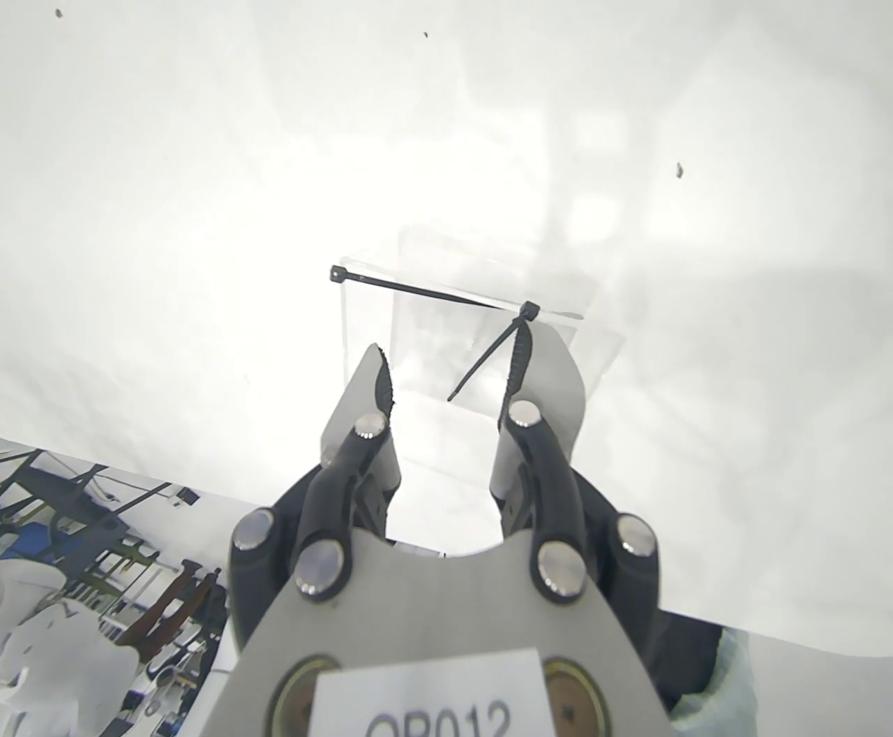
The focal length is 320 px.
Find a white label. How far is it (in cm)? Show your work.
Location: (494, 694)
Endpoints: (314, 693), (545, 693)
Size in pixels = 545 - 314 = 231 px
True size ~ 3.3 cm
Depth = focal length * true size / size in pixels = 320 * 3.3 / 231 = 4.6 cm
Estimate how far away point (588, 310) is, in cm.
13.3
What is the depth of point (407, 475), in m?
0.229
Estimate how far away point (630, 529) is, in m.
0.069
